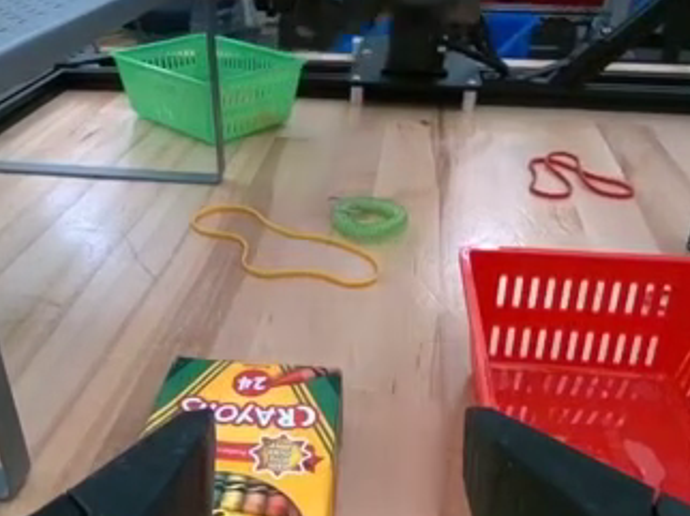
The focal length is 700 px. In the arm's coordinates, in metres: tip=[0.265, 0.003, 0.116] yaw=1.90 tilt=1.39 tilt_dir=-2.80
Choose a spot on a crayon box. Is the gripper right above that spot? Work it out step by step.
Crayon box: at (258, 467)
Where the gripper would land: below the picture
Offset right in the picture ~ -0.021 m
Offset up in the picture ~ 0.101 m
Picture right, in the arm's axes = (cos(yaw), sin(yaw)) = (cos(1.90), sin(1.90)) = (-0.323, 0.946)
Picture up, in the arm's axes = (-sin(yaw), cos(yaw)) = (-0.946, -0.323)
Move = offset right * picture right + offset up * picture up = -0.021 * (-0.323, 0.946) + 0.101 * (-0.946, -0.323) = (-0.089, -0.052) m
Target = tip + move = (0.265, 0.003) + (-0.089, -0.052) = (0.176, -0.049) m
Distance to move = sqrt((-0.089)**2 + (-0.052)**2) = 0.103 m
Lined up (within 0.02 m)? 0.103 >= 0.02, so no
